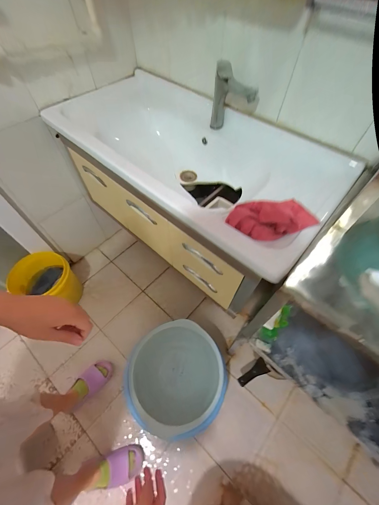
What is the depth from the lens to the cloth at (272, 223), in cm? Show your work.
Edges: (226, 222), (318, 219)
True span parallel to the image plane ≈ 22.6 cm
Apparent span = √((318 − 226)² + (222 − 219)²) = 92 px
Focal length ≈ 220 px
Distance = focal length × true span / apparent span = 220 × 22.6 / 92 = 54.0 cm
